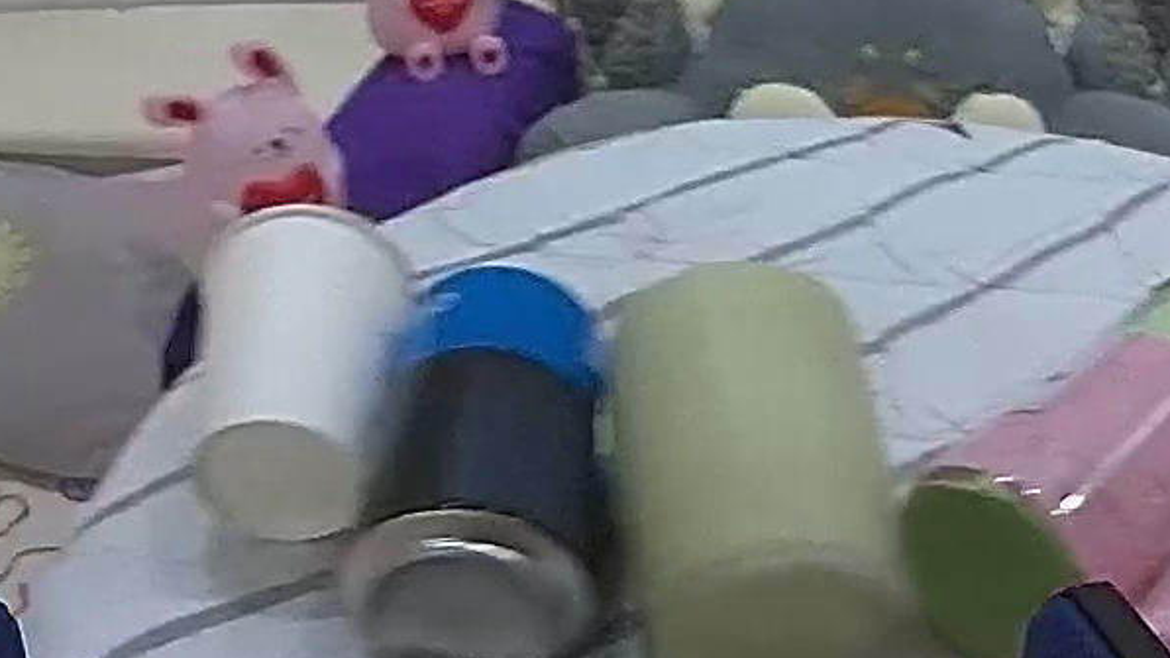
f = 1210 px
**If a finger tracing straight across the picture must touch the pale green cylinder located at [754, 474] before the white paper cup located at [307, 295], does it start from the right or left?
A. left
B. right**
B

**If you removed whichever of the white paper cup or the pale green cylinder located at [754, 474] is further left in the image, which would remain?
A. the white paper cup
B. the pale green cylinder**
B

